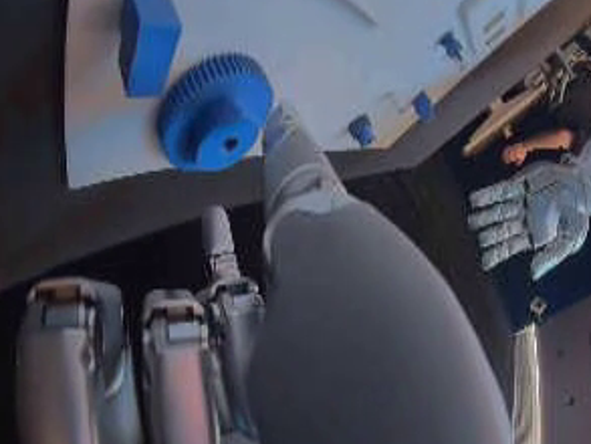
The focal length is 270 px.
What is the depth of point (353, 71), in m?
0.172
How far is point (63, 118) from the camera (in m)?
0.086
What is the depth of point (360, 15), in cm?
12.2
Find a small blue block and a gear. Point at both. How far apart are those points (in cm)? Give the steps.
Small blue block: at (148, 35), depth ≈ 5.4 cm
Gear: at (216, 109), depth ≈ 11.2 cm
Difference across the image ≈ 1.0 cm
Depth difference = 11.2 − 5.4 = 5.8 cm
Straight-line distance = √(difference across the image² + depth difference²) = √(1.0² + 5.8²) = 5.9 cm
